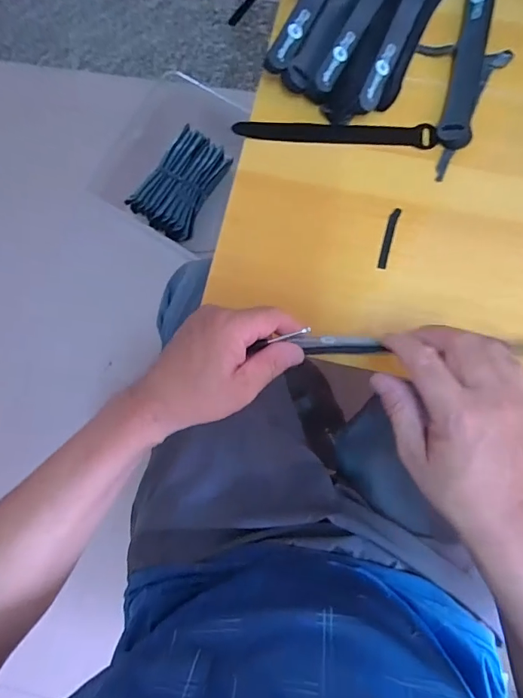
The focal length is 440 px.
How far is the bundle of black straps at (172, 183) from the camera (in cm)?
91.1
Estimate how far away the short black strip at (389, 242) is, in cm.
42.0
